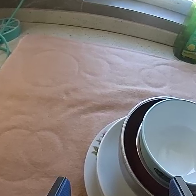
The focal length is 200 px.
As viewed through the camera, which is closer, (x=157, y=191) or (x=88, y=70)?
(x=157, y=191)

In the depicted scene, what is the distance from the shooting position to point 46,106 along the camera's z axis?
335 mm

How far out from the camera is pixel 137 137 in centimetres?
18.7

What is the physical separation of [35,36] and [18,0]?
0.211 metres

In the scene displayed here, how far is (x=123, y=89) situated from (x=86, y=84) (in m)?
0.072

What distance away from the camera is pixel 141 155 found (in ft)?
0.570

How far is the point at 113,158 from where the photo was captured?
239mm

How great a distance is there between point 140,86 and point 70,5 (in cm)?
35.7

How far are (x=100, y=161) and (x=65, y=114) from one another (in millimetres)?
126

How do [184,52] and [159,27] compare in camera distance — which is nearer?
[184,52]

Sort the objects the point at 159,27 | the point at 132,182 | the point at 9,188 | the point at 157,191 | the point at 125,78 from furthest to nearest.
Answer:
1. the point at 159,27
2. the point at 125,78
3. the point at 9,188
4. the point at 132,182
5. the point at 157,191

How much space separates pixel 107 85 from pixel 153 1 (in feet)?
1.431

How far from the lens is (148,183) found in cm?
16.3

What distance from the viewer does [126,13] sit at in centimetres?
56.8

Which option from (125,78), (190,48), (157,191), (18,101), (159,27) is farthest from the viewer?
(159,27)

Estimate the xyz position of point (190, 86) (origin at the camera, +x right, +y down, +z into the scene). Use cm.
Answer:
(21.4, -3.1, 42.8)

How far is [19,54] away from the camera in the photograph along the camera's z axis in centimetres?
41.2

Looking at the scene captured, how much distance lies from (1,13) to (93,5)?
12.24 inches

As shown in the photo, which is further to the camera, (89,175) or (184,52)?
(184,52)

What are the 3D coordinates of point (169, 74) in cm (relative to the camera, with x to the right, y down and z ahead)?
(16.7, -5.8, 44.4)

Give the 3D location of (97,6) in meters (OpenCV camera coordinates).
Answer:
(-0.009, -0.280, 0.562)

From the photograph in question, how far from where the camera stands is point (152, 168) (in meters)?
0.161

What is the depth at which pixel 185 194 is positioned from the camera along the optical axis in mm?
83
